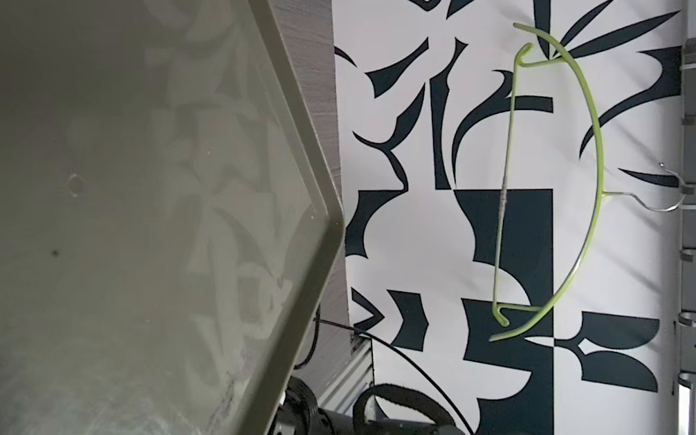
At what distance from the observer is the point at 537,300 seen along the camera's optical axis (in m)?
0.76

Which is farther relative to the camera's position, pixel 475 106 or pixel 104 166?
pixel 475 106

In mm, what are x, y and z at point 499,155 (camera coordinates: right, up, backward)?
(215, 87, -735)

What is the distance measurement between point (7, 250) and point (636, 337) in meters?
0.79

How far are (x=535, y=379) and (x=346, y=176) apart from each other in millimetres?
416

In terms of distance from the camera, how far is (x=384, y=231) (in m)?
0.82

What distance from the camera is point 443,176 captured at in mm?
772

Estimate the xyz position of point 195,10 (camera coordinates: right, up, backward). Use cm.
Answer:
(-4.5, 5.7, -12.8)

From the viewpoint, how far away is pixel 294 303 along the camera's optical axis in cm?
19.3

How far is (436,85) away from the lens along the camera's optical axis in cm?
75.0

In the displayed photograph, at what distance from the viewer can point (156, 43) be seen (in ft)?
0.38

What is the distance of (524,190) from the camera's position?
0.73m

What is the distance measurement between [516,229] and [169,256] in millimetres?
688

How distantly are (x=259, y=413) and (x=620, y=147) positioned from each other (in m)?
0.66

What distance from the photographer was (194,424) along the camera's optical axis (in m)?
0.14

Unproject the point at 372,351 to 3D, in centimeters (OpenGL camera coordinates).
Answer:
(3.8, -23.0, -88.2)

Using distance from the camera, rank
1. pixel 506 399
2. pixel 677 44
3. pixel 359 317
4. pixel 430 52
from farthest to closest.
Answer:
pixel 359 317, pixel 506 399, pixel 430 52, pixel 677 44

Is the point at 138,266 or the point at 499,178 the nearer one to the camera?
the point at 138,266

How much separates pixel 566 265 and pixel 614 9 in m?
0.32

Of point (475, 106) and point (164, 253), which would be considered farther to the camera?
point (475, 106)

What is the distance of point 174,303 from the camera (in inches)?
4.98

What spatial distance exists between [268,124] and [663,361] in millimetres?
731

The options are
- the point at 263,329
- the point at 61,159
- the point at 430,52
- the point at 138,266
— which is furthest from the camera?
the point at 430,52
